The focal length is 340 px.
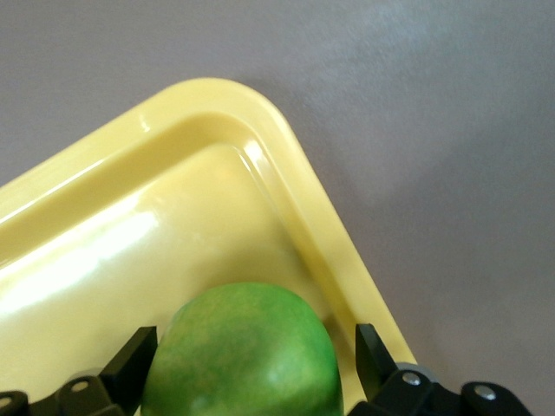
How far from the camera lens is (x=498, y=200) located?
16.9cm

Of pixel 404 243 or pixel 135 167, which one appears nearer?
pixel 135 167

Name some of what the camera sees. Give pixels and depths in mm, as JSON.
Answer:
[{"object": "apple", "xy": [244, 354], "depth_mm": 108}]

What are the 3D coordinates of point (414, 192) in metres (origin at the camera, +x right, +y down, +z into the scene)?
(0.068, -0.008, 0.168)

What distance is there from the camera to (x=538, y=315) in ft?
0.584

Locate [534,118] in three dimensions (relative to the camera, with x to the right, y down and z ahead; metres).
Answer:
(0.125, -0.045, 0.162)

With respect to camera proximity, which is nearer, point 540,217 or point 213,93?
point 213,93

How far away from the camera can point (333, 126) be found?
0.535 feet

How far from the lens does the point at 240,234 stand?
0.161m

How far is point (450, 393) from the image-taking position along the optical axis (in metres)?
0.103

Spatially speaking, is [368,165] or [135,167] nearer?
[135,167]

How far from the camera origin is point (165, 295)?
0.167m

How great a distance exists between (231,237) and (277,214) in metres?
0.025

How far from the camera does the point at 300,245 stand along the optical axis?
0.157 m

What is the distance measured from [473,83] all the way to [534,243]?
0.088m

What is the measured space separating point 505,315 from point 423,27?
0.504 ft

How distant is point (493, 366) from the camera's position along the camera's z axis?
18.3 cm

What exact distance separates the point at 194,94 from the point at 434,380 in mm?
130
